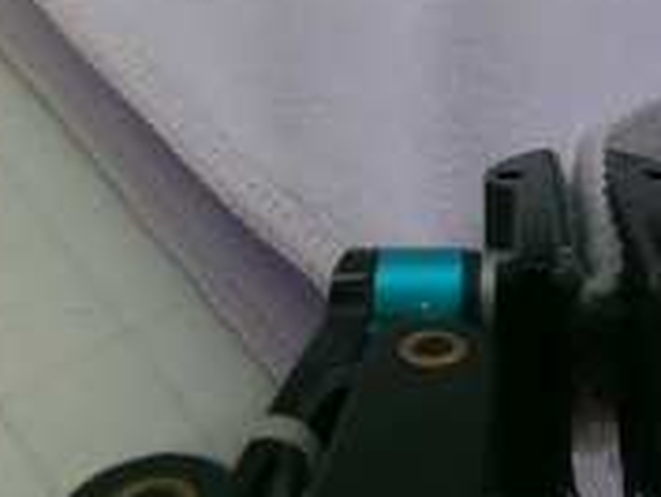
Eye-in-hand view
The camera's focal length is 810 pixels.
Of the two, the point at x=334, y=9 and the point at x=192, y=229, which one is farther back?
point at x=334, y=9
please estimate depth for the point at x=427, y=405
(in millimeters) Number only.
64
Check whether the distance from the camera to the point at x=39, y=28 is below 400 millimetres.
yes
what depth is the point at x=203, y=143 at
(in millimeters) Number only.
133
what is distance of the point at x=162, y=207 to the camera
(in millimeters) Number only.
141
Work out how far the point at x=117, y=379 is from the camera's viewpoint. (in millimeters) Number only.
133
